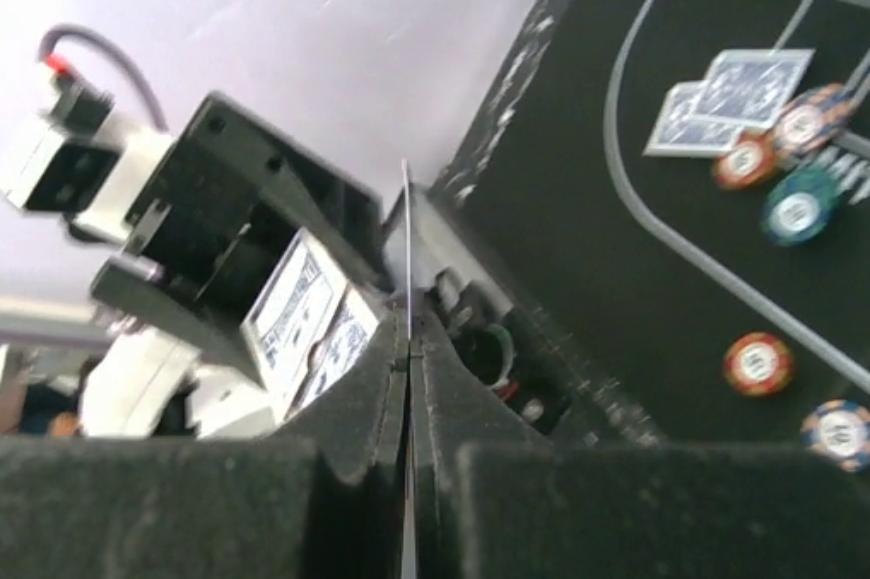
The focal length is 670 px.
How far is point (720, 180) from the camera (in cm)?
53.2
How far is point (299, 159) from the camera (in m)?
0.328
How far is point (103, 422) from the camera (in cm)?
53.7
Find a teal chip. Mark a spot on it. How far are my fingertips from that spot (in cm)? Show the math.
Where the fingertips would meet: at (411, 326), depth: about 14.9 cm
Teal chip: at (802, 200), depth: about 44.9 cm
Ahead = object depth - fingertip depth = 44.9 - 14.9 = 30.0 cm
Right of the fingertips: about 26.1 cm
Down from the fingertips: about -4.5 cm
Straight-line distance = sqrt(ahead^2 + right^2 + down^2) = sqrt(30.0^2 + 26.1^2 + (-4.5)^2) = 40.0 cm
